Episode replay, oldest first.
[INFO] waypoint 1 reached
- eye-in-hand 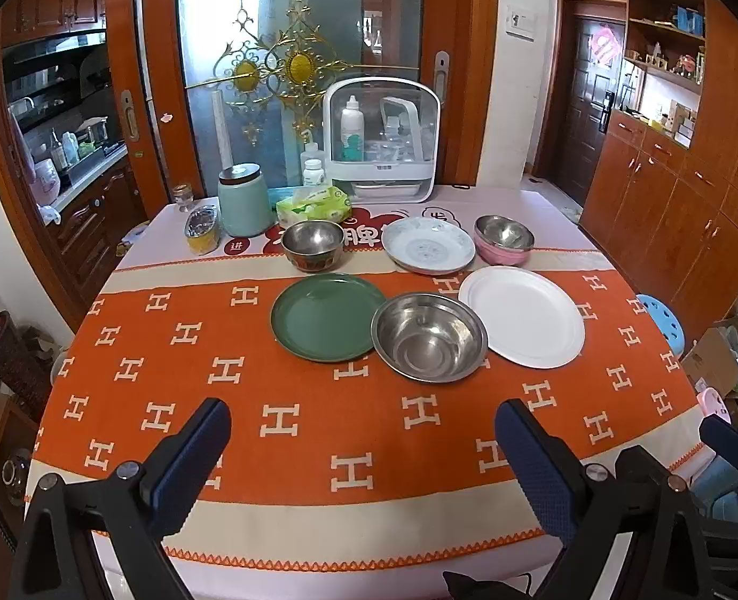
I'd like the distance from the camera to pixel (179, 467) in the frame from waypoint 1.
7.0cm.

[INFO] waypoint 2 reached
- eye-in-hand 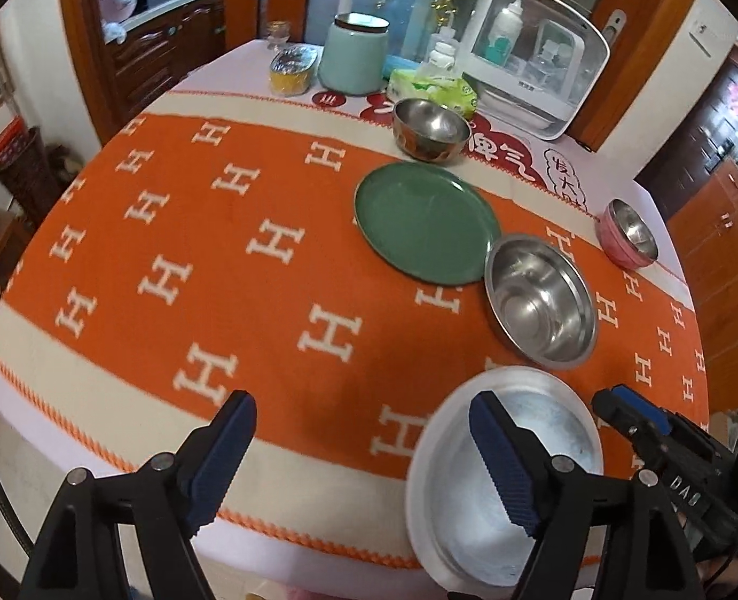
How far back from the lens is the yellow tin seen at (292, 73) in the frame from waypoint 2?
42.3cm.

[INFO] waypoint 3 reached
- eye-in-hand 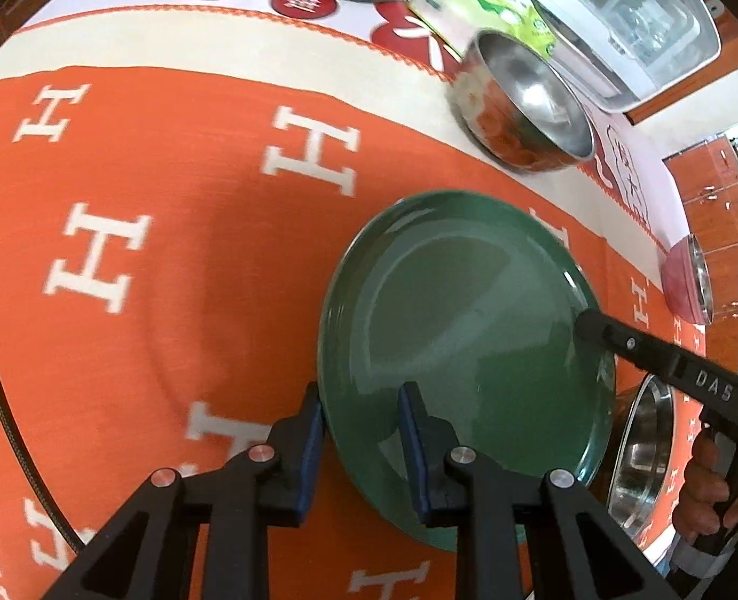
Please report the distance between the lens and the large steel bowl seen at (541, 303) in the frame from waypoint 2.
34.8cm.

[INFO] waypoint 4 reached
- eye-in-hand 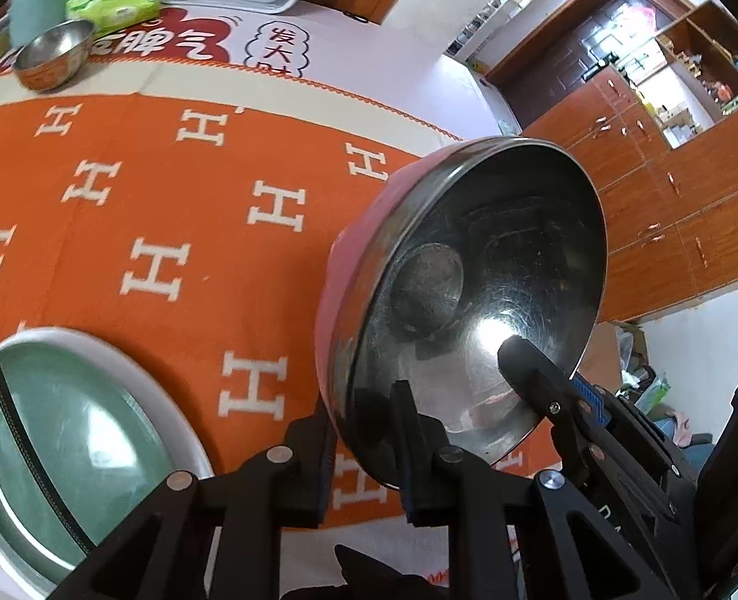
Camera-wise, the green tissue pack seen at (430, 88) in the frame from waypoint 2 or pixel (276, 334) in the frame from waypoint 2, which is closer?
Pixel (276, 334) in the frame from waypoint 2.

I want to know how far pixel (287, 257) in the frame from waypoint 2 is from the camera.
31.6cm.

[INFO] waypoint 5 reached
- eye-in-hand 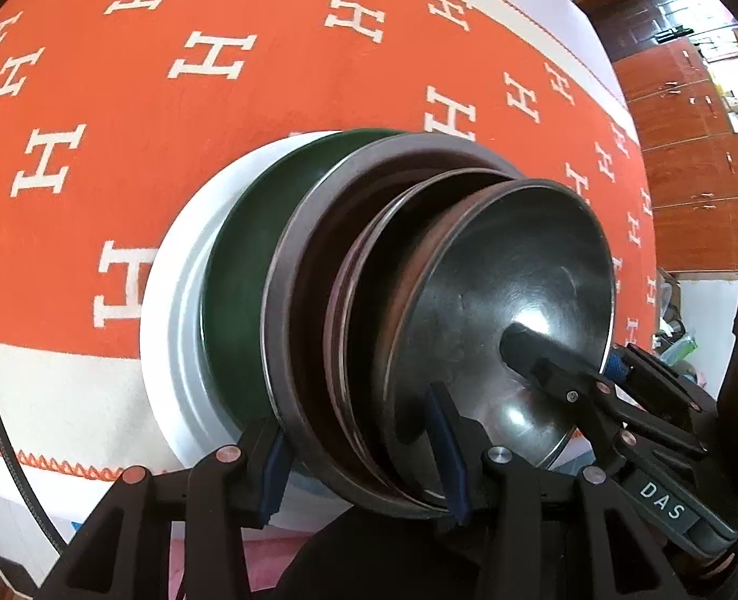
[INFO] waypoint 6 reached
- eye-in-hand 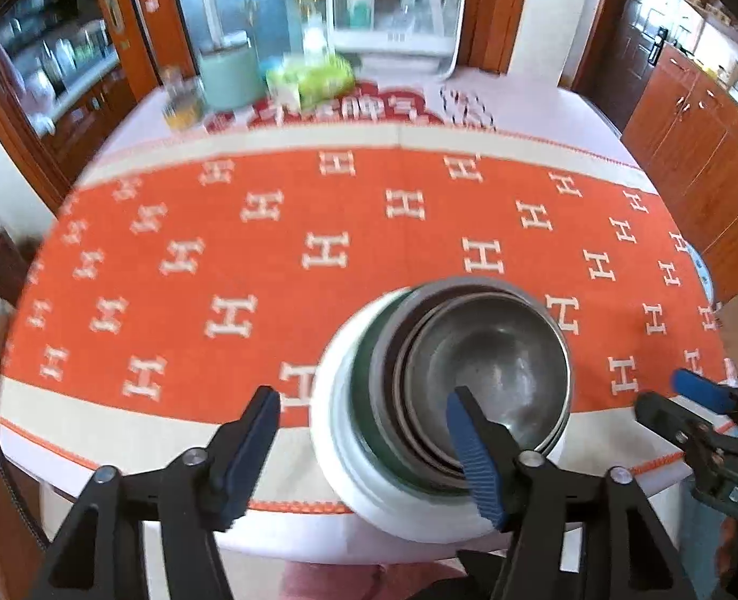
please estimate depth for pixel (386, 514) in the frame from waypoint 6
21.4cm.

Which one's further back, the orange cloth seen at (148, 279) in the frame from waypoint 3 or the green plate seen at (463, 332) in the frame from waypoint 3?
The green plate.

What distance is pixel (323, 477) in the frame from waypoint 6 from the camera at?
24.2cm.

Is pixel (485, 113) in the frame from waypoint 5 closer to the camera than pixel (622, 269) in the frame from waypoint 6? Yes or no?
Yes.

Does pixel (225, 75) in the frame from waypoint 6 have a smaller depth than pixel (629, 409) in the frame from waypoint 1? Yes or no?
No.

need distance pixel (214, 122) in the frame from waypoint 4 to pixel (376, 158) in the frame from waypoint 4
17.6cm.

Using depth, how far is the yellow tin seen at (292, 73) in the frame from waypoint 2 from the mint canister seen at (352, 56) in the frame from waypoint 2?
9.9cm.

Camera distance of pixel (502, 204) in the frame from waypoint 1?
81.7cm.

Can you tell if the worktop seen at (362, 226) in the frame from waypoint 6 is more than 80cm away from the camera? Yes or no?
No.

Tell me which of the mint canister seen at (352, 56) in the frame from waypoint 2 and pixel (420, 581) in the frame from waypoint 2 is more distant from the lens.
The mint canister seen at (352, 56) in the frame from waypoint 2.

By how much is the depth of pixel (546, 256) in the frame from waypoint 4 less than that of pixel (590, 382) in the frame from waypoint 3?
3.0cm.

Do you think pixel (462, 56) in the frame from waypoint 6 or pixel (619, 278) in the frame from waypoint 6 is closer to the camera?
Pixel (619, 278) in the frame from waypoint 6.

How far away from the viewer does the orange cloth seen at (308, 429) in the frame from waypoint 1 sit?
36.4cm.

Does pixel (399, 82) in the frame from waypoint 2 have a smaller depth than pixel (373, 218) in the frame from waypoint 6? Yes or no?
No.

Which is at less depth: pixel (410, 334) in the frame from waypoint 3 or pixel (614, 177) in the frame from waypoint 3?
Pixel (410, 334) in the frame from waypoint 3.

